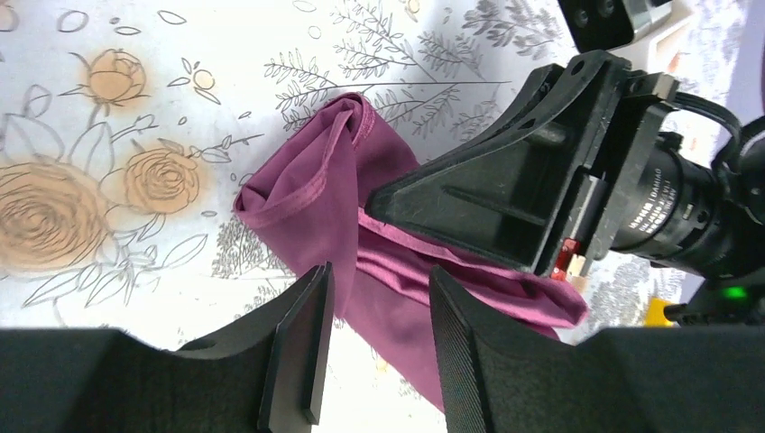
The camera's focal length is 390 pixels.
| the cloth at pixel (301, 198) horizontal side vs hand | left |
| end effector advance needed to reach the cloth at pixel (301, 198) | 26 mm |
